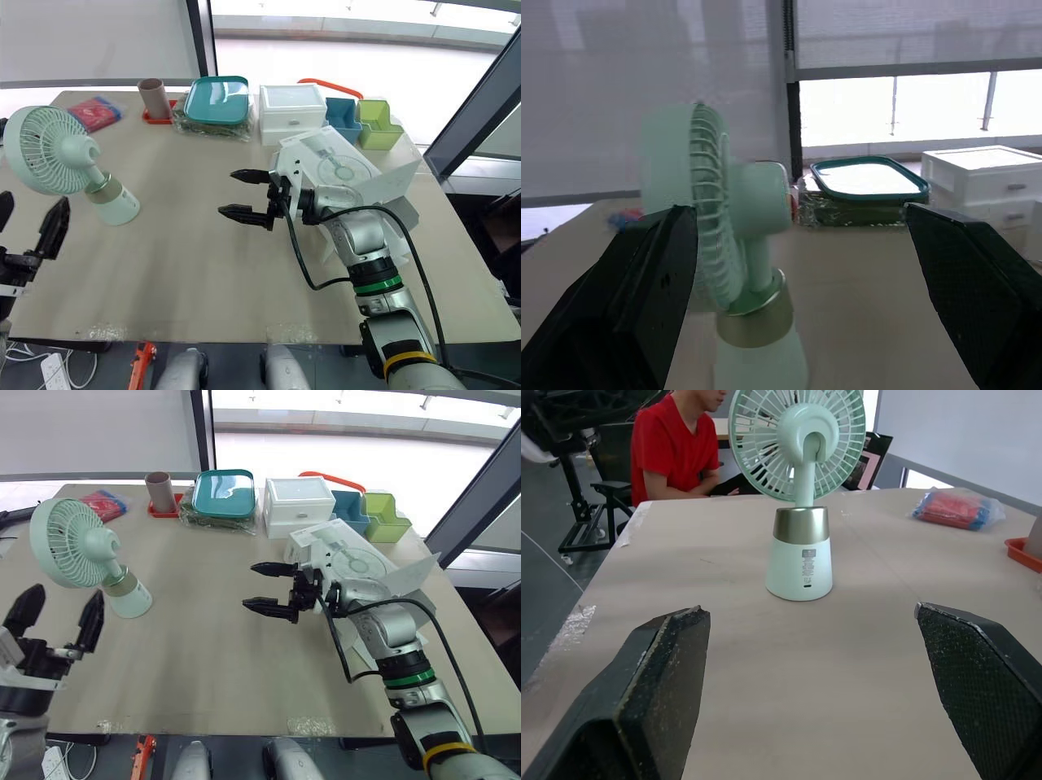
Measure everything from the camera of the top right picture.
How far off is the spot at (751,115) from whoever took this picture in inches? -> approximately 32.1 in
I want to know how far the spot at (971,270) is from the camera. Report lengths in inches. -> approximately 2.8 in
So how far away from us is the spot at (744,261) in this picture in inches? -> approximately 8.7 in
